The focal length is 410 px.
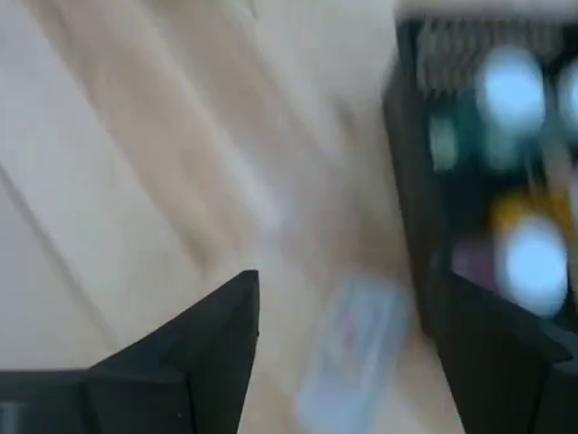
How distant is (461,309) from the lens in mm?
84

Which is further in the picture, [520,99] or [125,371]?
[520,99]

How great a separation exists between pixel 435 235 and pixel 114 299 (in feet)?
0.446

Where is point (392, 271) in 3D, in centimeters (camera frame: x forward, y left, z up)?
(20.0, -5.2, -2.7)

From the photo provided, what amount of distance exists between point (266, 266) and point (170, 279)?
43mm

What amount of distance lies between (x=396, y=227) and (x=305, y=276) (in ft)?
0.174

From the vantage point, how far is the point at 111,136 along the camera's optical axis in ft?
0.618

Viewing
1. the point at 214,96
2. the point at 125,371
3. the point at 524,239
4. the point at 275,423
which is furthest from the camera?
the point at 214,96

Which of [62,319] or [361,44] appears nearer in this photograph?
[62,319]

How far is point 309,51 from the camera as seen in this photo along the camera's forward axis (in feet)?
0.703

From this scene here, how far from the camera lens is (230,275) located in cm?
18.7

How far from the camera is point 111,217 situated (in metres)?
0.182

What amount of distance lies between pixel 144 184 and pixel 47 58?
0.073 metres

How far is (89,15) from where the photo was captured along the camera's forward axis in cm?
19.7

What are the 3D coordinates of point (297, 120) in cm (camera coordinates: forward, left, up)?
(20.6, -0.5, 4.8)

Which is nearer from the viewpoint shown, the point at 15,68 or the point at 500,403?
the point at 500,403

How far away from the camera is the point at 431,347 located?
0.196 metres

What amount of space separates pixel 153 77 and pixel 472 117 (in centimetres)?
14.6

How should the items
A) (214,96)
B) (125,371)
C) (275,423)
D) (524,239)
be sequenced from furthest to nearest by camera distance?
(214,96)
(275,423)
(524,239)
(125,371)

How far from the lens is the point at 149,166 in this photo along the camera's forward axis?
18.9cm

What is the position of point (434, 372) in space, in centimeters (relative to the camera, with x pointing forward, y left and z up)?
(19.4, -7.1, -7.5)

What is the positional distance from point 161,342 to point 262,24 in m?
0.188

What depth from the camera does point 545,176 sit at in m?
0.166
